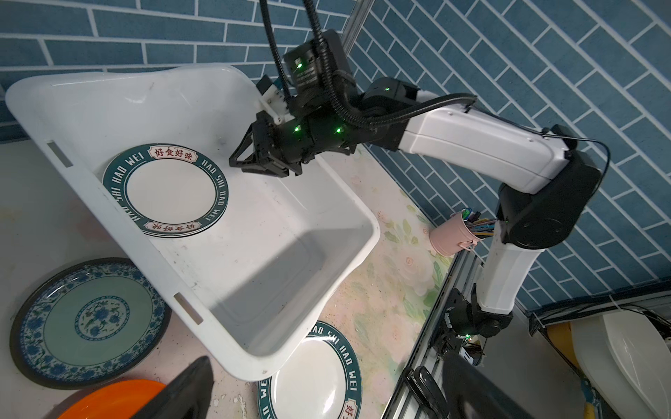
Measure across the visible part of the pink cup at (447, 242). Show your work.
True span ≈ 10.8 cm
Edge pixels: (436, 251), (467, 228)
Span in the image = sqrt((467 - 436)^2 + (251 - 228)^2) = 39 px
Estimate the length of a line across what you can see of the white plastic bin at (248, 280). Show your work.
True span ≈ 41.4 cm
Edge pixels: (106, 73), (318, 314)
Span in the image = sqrt((318 - 106)^2 + (314 - 73)^2) = 321 px
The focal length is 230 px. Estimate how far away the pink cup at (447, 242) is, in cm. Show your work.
Depth = focal length * true span / span in the image = 230 * 10.8 / 39 = 63.7 cm
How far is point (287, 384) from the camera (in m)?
0.37
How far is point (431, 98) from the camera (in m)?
0.28
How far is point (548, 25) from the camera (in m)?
0.50
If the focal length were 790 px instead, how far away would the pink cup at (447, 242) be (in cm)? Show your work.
Depth = focal length * true span / span in the image = 790 * 10.8 / 39 = 218.8 cm
